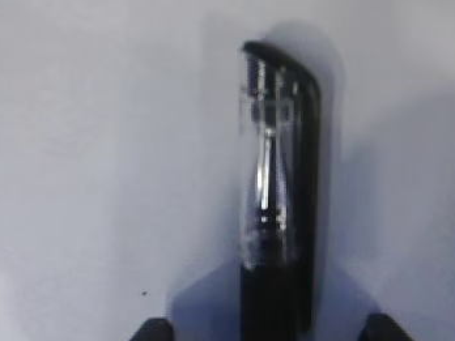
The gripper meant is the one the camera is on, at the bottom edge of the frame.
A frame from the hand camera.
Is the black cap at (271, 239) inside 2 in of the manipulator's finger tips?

yes

